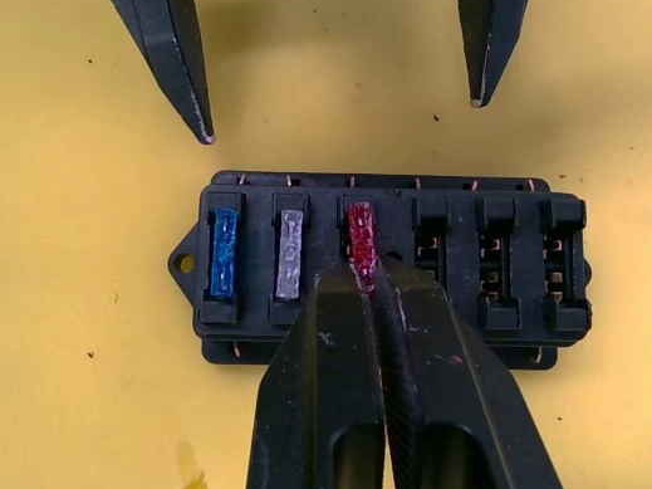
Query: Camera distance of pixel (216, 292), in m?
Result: 0.111 m.
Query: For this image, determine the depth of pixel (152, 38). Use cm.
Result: 11.2 cm.
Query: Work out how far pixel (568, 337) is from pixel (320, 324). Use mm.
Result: 73 mm.
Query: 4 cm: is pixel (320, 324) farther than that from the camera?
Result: Yes.
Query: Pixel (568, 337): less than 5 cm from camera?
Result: No.
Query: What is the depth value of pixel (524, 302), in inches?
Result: 4.5 in.
